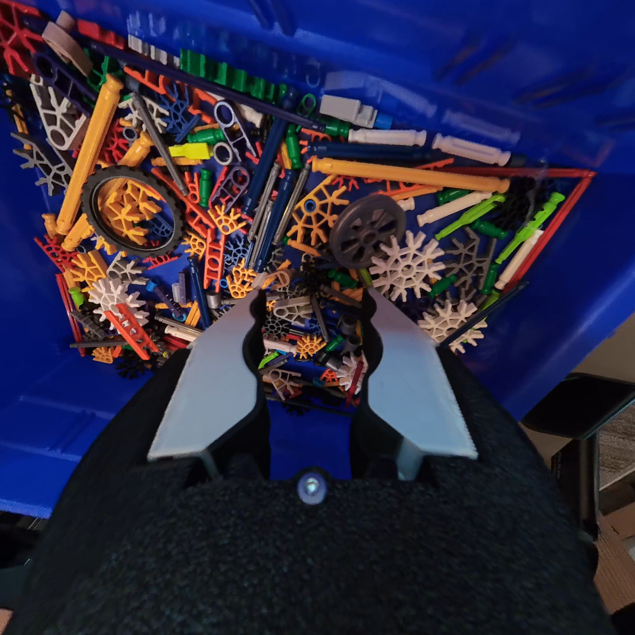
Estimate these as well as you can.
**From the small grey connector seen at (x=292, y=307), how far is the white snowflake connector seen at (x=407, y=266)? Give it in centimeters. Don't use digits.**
seven centimetres

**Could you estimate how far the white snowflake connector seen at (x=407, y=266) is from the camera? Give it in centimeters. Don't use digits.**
fourteen centimetres

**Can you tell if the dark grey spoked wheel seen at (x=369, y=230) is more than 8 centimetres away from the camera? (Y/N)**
Y

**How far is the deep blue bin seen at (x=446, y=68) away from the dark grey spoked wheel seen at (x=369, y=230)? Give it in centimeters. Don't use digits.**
six centimetres

